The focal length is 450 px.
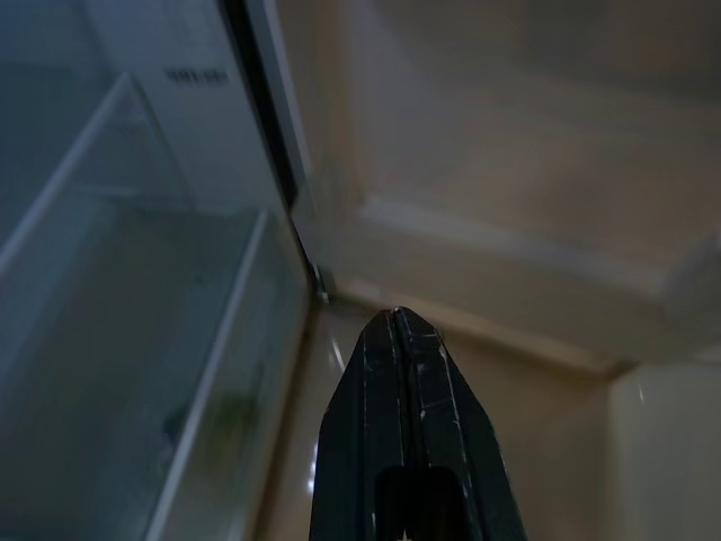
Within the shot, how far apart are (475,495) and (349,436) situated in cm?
2.0

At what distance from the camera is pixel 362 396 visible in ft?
0.247

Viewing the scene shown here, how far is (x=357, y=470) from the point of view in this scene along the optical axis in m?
0.066

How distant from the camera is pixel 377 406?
7.3 cm

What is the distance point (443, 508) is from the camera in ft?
0.214

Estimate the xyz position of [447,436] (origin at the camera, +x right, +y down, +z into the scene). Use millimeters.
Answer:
(13, 25, 68)

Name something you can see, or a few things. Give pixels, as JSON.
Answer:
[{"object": "door", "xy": [473, 215]}, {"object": "fridge", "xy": [135, 327]}]

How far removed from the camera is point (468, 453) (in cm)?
6.7

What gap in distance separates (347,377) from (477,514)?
32mm

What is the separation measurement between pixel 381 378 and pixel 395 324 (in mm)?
16

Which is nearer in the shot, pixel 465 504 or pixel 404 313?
pixel 465 504

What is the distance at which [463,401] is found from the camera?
75 millimetres

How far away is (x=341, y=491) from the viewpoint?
0.064m

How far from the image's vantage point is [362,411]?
2.86 inches

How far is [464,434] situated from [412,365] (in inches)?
0.58

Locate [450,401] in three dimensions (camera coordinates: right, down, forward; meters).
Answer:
(0.014, 0.021, 0.074)
